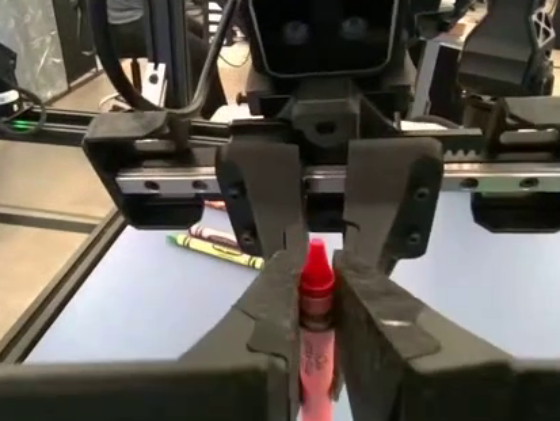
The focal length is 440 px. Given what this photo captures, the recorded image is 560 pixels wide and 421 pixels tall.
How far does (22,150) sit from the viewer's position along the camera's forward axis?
225.8 cm

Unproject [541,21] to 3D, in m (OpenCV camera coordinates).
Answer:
(0.245, -0.177, 0.412)

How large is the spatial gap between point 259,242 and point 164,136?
53 millimetres

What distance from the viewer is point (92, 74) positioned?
10.176 ft

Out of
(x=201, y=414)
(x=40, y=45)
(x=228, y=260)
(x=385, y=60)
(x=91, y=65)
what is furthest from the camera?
(x=91, y=65)

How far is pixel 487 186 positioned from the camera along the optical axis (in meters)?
0.158

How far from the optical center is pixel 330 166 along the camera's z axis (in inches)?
6.26

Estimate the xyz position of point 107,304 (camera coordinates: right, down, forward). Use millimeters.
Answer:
(-123, 67, 314)

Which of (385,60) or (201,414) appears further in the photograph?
(385,60)

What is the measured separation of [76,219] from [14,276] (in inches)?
14.19

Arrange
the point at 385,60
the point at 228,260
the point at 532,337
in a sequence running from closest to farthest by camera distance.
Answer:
the point at 385,60, the point at 532,337, the point at 228,260

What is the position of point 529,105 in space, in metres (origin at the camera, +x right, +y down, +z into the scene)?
(0.085, -0.036, 0.150)

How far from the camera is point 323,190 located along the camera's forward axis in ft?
0.520

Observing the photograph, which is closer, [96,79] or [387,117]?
[387,117]

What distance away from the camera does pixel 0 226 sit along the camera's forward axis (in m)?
1.680

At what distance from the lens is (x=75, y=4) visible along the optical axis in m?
2.763

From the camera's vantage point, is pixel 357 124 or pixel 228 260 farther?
pixel 228 260

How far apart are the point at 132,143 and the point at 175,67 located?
0.324 metres

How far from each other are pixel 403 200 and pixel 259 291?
0.075 metres

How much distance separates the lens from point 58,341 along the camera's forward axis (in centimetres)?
28.5

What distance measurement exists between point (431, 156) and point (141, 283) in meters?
0.259

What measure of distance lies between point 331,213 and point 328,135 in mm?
29

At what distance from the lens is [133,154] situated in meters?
0.171
